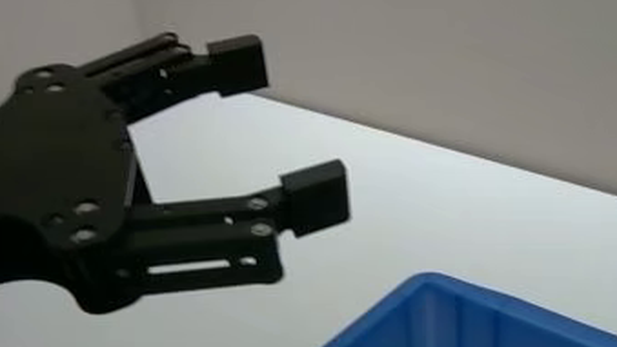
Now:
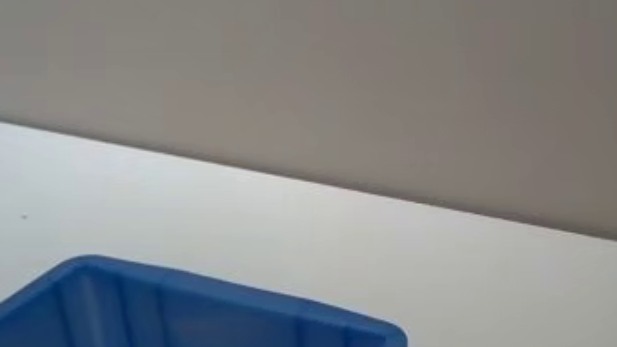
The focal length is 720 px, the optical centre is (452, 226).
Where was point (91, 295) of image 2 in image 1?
[432, 313]
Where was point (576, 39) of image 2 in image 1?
out of view
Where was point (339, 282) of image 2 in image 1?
out of view
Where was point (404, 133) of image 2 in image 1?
out of view
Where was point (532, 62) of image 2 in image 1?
out of view
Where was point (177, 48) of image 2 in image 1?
[489, 61]
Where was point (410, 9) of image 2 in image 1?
out of view
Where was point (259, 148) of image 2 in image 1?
[558, 161]
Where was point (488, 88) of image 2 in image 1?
out of view
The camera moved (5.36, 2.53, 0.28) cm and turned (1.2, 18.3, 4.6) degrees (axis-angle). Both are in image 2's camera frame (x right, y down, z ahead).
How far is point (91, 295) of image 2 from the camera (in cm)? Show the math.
Same point in image 1: (432, 313)
Lens distortion: small
With the camera's turn undone = (432, 313) rotated by (-1.2, -18.3, -4.6) degrees = (200, 345)
Parallax in x = 200 - 91 = 109 px
Pixels from centre = 200 - 452 = -252 px
Depth = (focal length × move right - pixels from centre × move ahead) / parallax = (720 × 5.36 - (-252) × 0.28) / 109 = (3859.2 - (-70.56)) / 109 = 3929.76 / 109 = 36.1 cm
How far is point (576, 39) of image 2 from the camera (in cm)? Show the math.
Same point in image 1: out of view, so can't triangulate
Estimated depth ≈ 49.7 cm
